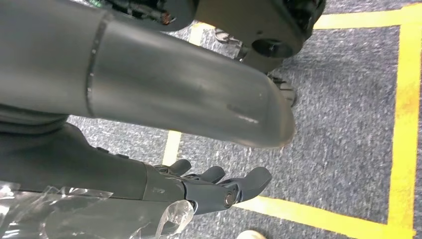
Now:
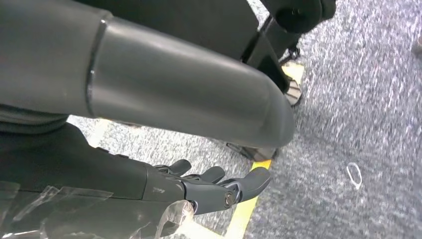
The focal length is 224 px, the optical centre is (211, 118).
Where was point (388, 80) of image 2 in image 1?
out of view
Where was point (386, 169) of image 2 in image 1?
out of view
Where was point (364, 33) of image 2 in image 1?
out of view
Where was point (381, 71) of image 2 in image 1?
out of view
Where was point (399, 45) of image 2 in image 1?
out of view
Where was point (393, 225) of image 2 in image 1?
out of view
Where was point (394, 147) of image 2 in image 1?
out of view
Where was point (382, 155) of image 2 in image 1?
out of view
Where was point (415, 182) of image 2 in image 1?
out of view
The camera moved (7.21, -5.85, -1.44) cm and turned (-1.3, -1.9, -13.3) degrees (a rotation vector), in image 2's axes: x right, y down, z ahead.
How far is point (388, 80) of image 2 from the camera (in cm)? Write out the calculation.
Same point in image 1: out of view, so can't triangulate
Depth by eye: about 26.4 cm
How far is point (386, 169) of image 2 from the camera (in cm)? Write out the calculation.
Same point in image 1: out of view, so can't triangulate
Depth by eye: about 25.5 cm
